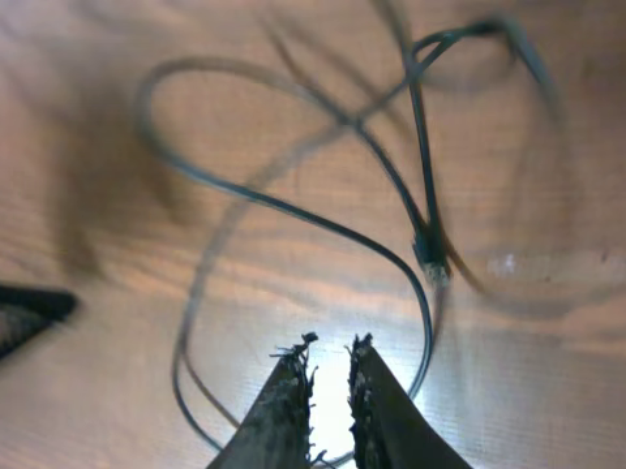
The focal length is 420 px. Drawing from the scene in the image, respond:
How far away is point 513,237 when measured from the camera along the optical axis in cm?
24.8

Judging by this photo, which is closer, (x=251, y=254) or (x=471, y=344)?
(x=471, y=344)

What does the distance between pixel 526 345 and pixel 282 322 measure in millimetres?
156

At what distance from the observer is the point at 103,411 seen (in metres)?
0.359

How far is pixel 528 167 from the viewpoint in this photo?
24.5cm

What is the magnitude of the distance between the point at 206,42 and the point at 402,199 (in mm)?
195

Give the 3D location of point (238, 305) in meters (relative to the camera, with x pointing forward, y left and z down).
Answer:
(0.313, 0.055, 0.052)

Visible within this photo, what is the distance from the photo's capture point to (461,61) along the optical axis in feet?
0.849

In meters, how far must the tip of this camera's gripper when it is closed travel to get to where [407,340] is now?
0.187

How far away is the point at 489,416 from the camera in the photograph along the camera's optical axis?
0.252m

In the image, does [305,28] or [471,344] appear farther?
[305,28]

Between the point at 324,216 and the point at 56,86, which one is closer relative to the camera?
the point at 324,216

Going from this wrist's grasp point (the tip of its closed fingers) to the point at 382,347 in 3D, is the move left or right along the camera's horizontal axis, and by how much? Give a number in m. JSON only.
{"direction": "right", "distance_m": 0.045}

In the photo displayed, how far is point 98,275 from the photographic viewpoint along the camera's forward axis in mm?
361

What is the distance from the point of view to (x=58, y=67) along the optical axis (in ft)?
1.245

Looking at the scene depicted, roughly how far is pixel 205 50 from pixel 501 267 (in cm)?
26.4

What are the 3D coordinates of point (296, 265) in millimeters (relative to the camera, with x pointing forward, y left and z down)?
(296, 11, 21)

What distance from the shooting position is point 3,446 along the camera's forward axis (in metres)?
0.403

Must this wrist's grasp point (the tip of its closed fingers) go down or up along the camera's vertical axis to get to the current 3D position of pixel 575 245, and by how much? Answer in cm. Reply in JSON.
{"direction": "up", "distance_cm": 2.8}

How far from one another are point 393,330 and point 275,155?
145 millimetres

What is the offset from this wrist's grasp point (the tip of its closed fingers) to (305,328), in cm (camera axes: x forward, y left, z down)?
(19.9, 0.5, 3.1)

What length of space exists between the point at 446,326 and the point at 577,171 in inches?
4.59

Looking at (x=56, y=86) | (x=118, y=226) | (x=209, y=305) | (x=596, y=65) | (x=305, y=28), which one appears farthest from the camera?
(x=56, y=86)

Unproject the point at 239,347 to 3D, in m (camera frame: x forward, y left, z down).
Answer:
(0.312, 0.054, 0.083)

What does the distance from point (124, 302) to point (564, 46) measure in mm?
360

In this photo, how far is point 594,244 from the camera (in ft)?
0.766

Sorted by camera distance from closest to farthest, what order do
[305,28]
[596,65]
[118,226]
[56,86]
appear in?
[596,65]
[305,28]
[118,226]
[56,86]
